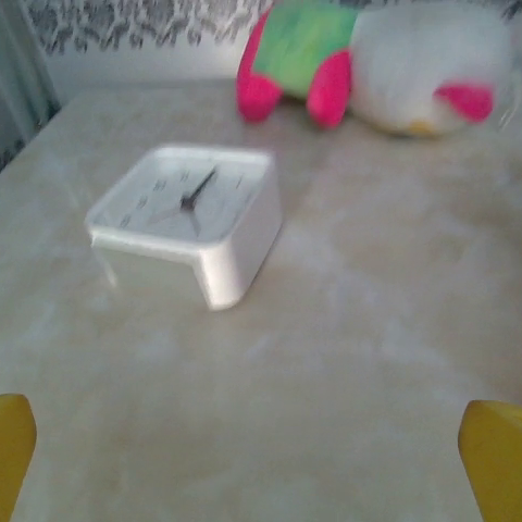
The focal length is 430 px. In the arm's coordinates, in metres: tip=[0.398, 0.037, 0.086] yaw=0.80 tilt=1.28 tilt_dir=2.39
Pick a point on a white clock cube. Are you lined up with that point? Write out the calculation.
White clock cube: pixel (189, 218)
Where the gripper would land if lowered vertically: below the image
Error right in the image ≈ -0.032 m
Error up in the image ≈ 0.133 m
Image right, in the arm's axes = (cos(yaw), sin(yaw)) = (cos(0.80), sin(0.80)) = (0.697, 0.717)
Image up, in the arm's axes = (-sin(yaw), cos(yaw)) = (-0.717, 0.697)
Move = error right × image right + error up × image up = -0.032 × (0.697, 0.717) + 0.133 × (-0.717, 0.697) = (-0.118, 0.070) m
New position = tip + move = (0.398, 0.037) + (-0.118, 0.070) = (0.280, 0.107) m
Distance to move = √((-0.118)² + 0.070²) = 0.137 m
Lined up (within 0.02 m)? 0.137 ≥ 0.02, so no
